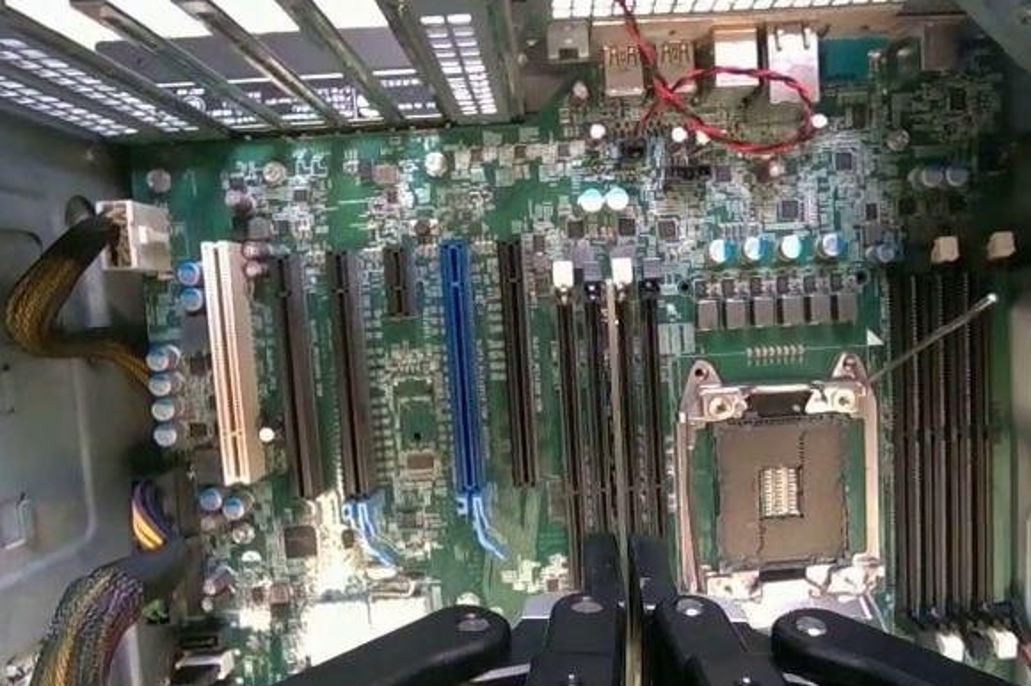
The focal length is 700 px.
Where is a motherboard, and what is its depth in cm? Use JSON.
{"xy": [452, 352], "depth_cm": 25.4}
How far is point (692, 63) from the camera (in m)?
0.240
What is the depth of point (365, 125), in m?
0.251
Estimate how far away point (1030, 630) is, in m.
0.263
